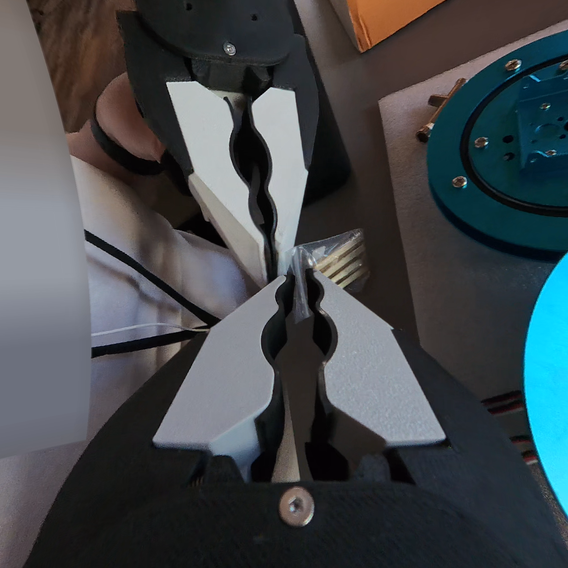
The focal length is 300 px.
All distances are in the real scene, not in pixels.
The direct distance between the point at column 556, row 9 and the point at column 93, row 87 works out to 3.704 m.
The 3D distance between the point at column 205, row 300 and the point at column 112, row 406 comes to 0.091 m.
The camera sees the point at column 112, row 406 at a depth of 0.167 m.
